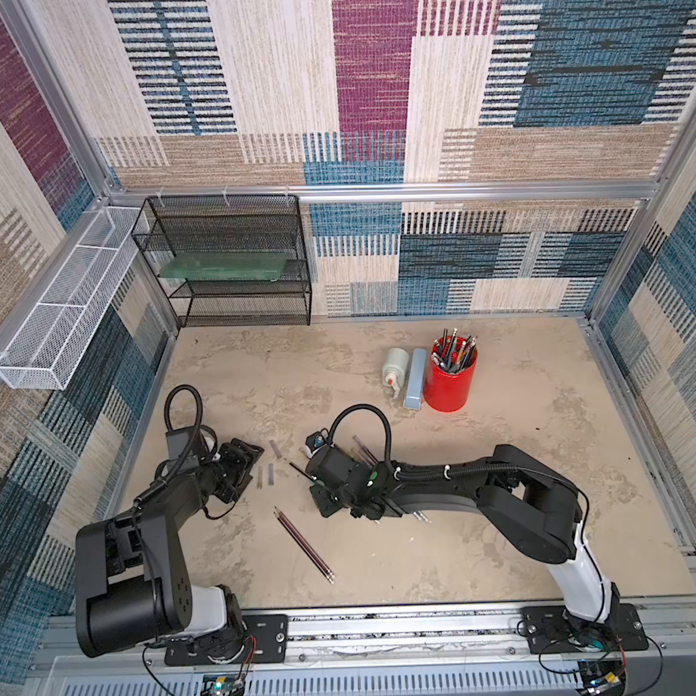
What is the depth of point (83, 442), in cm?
87.7
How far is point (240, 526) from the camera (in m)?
0.877
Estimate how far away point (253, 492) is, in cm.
93.0
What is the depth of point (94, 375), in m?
0.917
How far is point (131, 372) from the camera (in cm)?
106.2
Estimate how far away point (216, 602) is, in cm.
63.4
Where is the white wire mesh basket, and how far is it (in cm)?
(44, 353), 71.3 cm
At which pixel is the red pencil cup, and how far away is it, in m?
(445, 394), 1.040 m
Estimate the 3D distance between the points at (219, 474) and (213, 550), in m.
0.175
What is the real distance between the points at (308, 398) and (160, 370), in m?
0.437
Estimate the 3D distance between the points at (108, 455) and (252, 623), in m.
0.479
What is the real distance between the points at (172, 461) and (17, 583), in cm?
30.8
